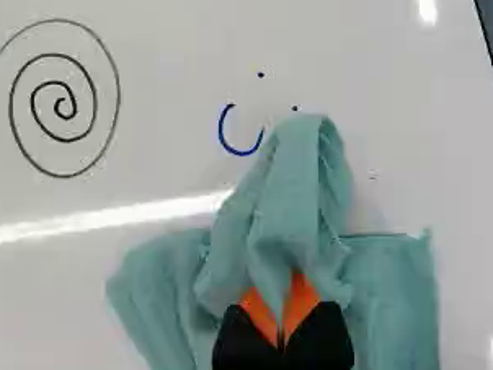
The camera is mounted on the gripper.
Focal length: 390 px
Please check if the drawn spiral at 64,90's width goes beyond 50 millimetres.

yep

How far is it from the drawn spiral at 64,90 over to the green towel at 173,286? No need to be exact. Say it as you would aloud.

one hundred forty-six millimetres

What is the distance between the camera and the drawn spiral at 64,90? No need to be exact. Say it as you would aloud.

two hundred forty-three millimetres

